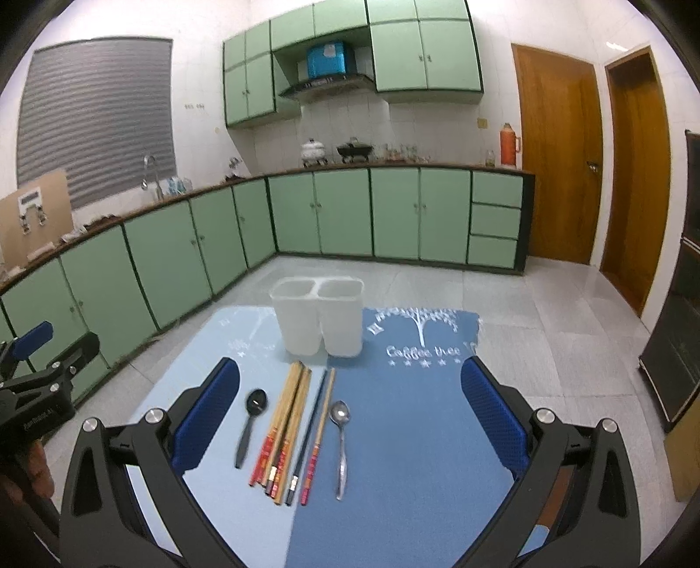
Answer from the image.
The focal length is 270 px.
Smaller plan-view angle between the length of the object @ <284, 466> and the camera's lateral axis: 86°
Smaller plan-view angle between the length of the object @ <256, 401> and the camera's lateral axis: 82°
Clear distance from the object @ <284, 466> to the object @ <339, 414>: 1.7 inches
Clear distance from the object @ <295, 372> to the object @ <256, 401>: 0.6 inches
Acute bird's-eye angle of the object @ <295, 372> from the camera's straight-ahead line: 9°
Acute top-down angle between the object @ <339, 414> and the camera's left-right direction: 90°
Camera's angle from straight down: 63°
